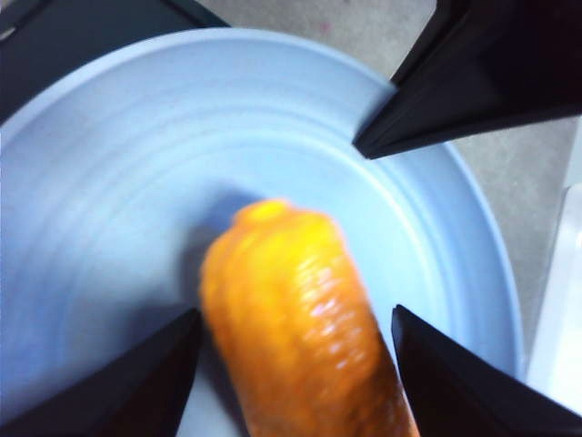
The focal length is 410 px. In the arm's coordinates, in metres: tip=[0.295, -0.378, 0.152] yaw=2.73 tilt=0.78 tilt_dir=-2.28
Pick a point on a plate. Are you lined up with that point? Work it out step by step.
Plate: at (109, 165)
Going straight down, the gripper lands at: (301, 318)
Gap right in the image ~ -0.060 m
Gap up in the image ~ 0.045 m
Image right, in the arm's axes = (cos(yaw), sin(yaw)) = (cos(2.73), sin(2.73)) = (-0.916, 0.400)
Image up, in the arm's axes = (-sin(yaw), cos(yaw)) = (-0.400, -0.916)
Move = gap right * image right + gap up * image up = -0.060 * (-0.916, 0.400) + 0.045 * (-0.400, -0.916) = (0.037, -0.065) m
Goal = tip + move = (0.295, -0.378) + (0.037, -0.065) = (0.332, -0.443) m
Length of the move = sqrt(0.037**2 + (-0.065)**2) = 0.075 m
Lined up (within 0.02 m)? 0.075 >= 0.02, so no
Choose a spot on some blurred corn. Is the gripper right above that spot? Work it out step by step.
Blurred corn: at (292, 320)
Going straight down, the gripper lands at: (301, 318)
Gap right in the image ~ -0.009 m
Gap up in the image ~ -0.004 m
Image right, in the arm's axes = (cos(yaw), sin(yaw)) = (cos(2.73), sin(2.73)) = (-0.916, 0.400)
Image up, in the arm's axes = (-sin(yaw), cos(yaw)) = (-0.400, -0.916)
Move = gap right * image right + gap up * image up = -0.009 * (-0.916, 0.400) + (-0.004) * (-0.400, -0.916) = (0.010, 0.000) m
Goal = tip + move = (0.295, -0.378) + (0.010, 0.000) = (0.305, -0.378) m
Length of the move = sqrt(0.010**2 + 0.000**2) = 0.010 m
Lined up (within 0.02 m)? 0.010 < 0.02, so yes
